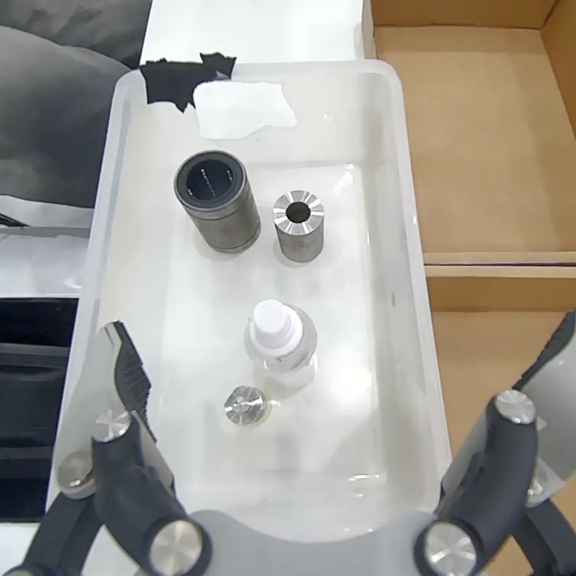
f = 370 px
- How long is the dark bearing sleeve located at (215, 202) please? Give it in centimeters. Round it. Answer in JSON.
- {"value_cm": 8}
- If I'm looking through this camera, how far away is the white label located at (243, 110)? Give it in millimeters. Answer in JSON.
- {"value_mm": 280}
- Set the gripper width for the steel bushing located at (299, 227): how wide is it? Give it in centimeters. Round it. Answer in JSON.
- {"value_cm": 4}
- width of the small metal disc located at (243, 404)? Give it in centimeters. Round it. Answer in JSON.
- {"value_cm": 3}
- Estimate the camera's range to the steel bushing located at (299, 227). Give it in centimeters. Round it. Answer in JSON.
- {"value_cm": 26}
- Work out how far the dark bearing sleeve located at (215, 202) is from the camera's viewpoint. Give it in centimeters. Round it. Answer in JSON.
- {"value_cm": 25}
